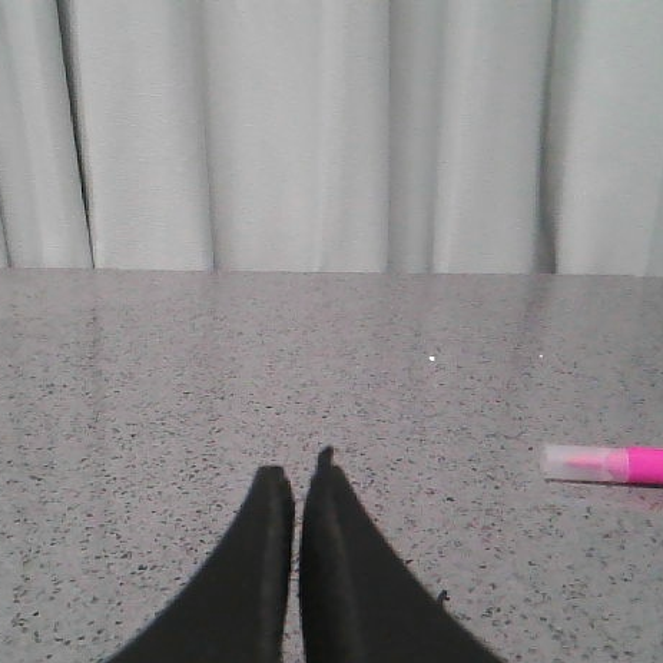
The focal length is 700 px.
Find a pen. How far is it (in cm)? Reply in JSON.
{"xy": [649, 467], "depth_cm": 31.4}
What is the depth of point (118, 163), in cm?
59.6
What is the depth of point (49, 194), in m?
0.60
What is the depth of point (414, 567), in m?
0.26
